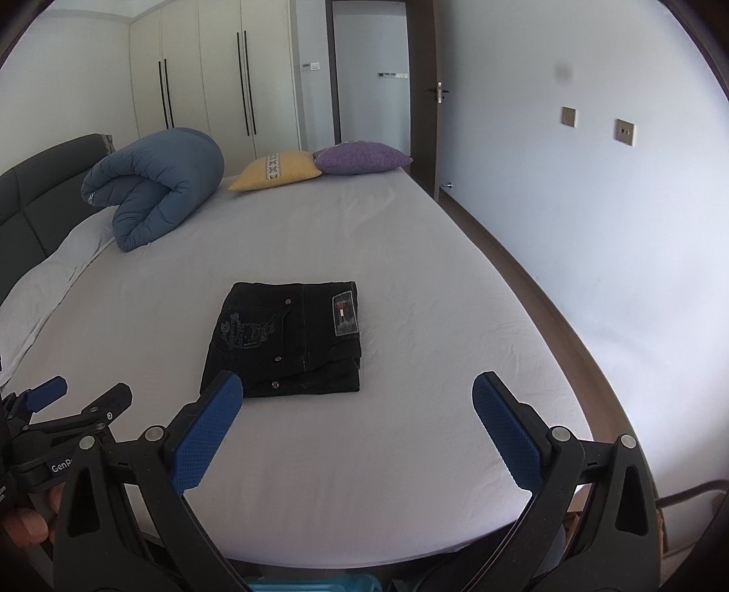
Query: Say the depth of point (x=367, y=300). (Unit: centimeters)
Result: Approx. 49 centimeters
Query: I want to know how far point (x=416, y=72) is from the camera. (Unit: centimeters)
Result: Approx. 191 centimeters
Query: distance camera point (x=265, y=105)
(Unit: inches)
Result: Approx. 73 inches
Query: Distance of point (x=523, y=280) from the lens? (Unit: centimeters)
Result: Approx. 141 centimeters
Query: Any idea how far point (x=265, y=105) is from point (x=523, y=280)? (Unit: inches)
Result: Approx. 91 inches
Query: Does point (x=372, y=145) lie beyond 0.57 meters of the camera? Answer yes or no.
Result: Yes
